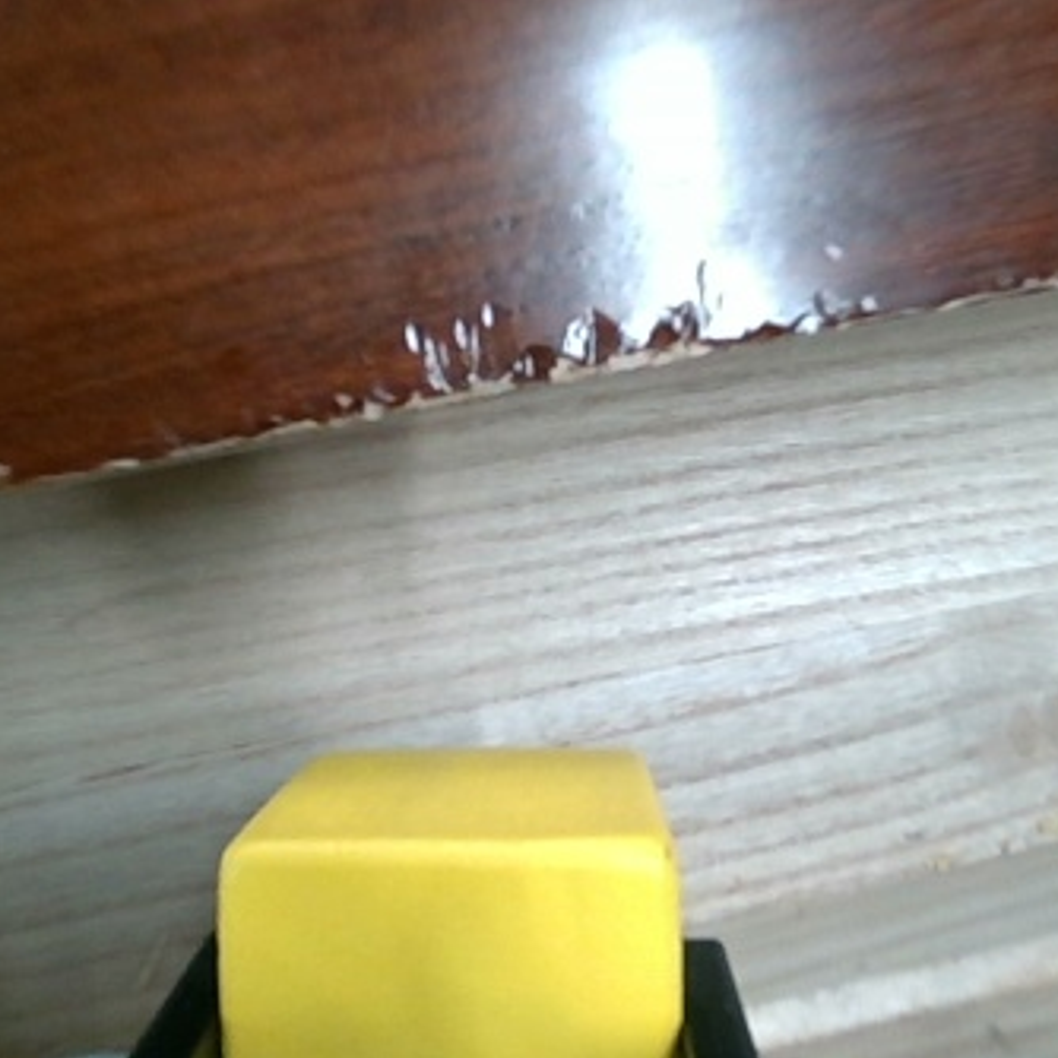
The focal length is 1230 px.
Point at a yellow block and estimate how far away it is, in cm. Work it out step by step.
Position in the image: (454, 1012)
Edge pixels: (223, 1018), (682, 1018)
Apparent size = 682 - 223 = 459 px
True size ~ 5.0 cm
Distance = focal length * true size / apparent size = 1230 * 5.0 / 459 = 13.4 cm
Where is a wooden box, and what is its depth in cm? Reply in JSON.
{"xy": [327, 80], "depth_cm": 15.4}
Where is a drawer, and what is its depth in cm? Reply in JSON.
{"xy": [486, 654], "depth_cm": 24.9}
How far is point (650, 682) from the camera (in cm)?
25.4
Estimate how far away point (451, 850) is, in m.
0.132
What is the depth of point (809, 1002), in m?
0.223
